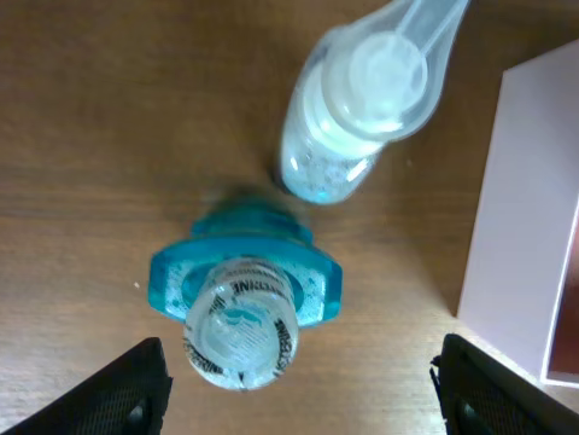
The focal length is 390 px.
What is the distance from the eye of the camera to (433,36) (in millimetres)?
109

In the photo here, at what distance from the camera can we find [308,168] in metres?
0.175

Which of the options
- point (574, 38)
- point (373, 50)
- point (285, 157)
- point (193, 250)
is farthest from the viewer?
point (574, 38)

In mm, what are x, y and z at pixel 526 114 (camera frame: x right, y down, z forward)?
(151, -66, 242)

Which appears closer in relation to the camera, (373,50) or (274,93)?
(373,50)

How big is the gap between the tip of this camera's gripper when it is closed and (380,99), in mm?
72

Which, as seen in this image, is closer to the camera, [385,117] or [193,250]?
[385,117]

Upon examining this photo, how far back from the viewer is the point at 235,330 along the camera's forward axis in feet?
0.334

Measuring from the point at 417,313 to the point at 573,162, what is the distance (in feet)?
0.483

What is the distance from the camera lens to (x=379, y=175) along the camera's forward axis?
28.0 centimetres

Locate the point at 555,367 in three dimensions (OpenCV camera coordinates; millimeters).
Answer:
(162, 92, 230)

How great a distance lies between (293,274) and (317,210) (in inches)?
5.43

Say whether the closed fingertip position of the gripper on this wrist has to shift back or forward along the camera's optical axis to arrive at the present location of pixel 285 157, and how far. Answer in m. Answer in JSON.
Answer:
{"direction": "forward", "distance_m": 0.082}

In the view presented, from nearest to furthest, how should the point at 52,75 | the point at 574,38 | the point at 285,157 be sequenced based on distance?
the point at 285,157
the point at 52,75
the point at 574,38

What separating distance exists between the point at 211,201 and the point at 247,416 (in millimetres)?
161

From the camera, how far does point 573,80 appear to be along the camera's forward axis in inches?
8.09

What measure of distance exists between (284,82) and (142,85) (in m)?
0.094

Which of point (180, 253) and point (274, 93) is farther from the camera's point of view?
point (274, 93)

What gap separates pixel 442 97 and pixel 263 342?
9.52 inches

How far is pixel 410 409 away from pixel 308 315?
20.7 cm

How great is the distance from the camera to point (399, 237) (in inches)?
11.21

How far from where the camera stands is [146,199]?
270 mm

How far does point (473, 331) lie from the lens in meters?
0.270

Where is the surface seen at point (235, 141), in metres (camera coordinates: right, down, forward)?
(-0.036, -0.052, 0.270)

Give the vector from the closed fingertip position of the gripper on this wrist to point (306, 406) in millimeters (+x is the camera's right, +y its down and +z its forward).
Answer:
(10, 108, 197)

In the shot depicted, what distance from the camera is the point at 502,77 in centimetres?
27.9

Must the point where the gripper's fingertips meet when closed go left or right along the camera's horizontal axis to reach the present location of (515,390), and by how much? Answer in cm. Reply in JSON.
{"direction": "right", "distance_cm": 3.5}
